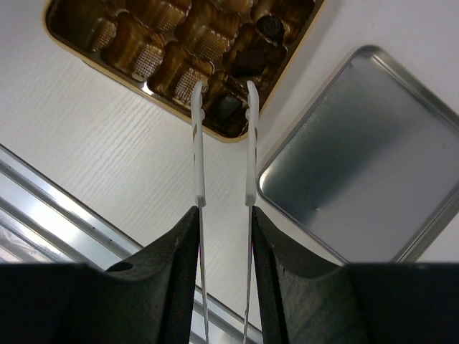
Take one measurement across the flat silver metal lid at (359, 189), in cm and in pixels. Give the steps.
Physical size ≈ 19.1 cm
Edges: (317, 242), (435, 96)
Size in the image = √((435 − 317)² + (242 − 96)²) = 188 px
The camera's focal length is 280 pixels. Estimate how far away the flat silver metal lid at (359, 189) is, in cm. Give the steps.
Depth = focal length × physical size ÷ size in the image = 280 × 19.1 ÷ 188 = 28.4 cm
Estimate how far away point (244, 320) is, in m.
0.295
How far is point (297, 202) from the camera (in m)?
0.286
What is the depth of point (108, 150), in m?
0.273
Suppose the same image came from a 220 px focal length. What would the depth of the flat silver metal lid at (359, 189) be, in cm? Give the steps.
Depth = focal length × physical size ÷ size in the image = 220 × 19.1 ÷ 188 = 22.4 cm
